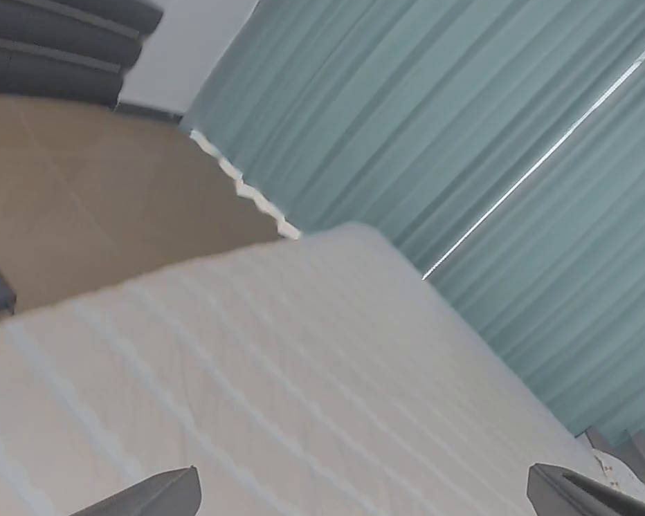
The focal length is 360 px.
more remote of pixel (273,48) and pixel (365,233) = Pixel (273,48)
spatial distance pixel (73,268) to pixel (432,37) = 5.7 feet
distance between pixel (106,24) and pixel (62,104) = 1.3 feet
pixel (106,24) camera distance = 4.4 feet
estimated depth of pixel (482,292) = 5.4 feet
